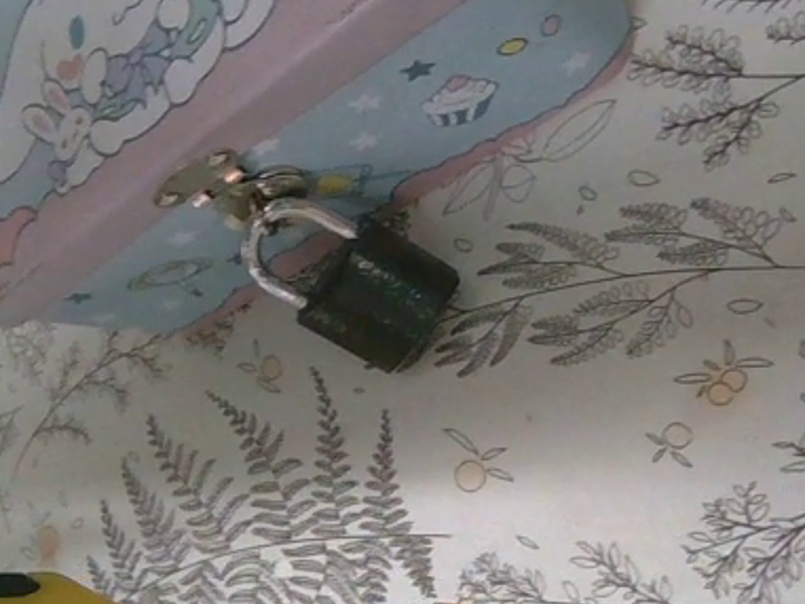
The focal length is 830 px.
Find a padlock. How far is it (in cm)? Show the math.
Location: (381, 292)
Endpoints: (251, 224), (435, 326)
Apparent size = √((435 - 251)² + (326 - 224)²) = 210 px
Real size ≈ 5.1 cm
Distance = focal length × real size / apparent size = 830 × 5.1 / 210 = 20.2 cm
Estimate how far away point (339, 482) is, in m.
0.23
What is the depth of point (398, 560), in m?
0.21
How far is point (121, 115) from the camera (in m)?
0.17
